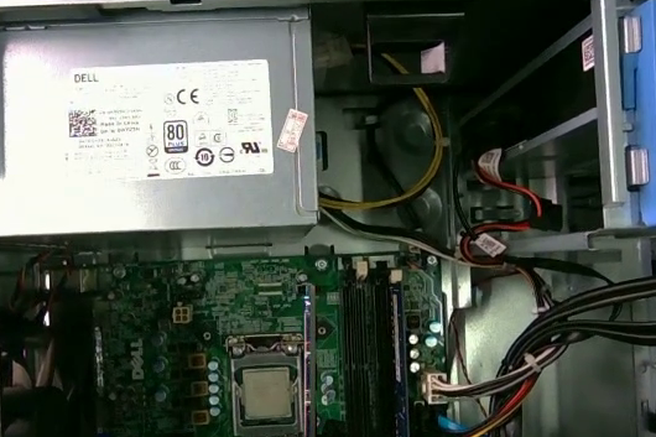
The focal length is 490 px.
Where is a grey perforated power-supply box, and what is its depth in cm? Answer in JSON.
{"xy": [149, 123], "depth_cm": 17.9}
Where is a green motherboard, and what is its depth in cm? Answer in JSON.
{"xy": [223, 360], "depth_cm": 31.7}
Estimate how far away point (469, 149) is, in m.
0.32
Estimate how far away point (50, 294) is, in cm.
26.5
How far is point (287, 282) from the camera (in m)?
0.32
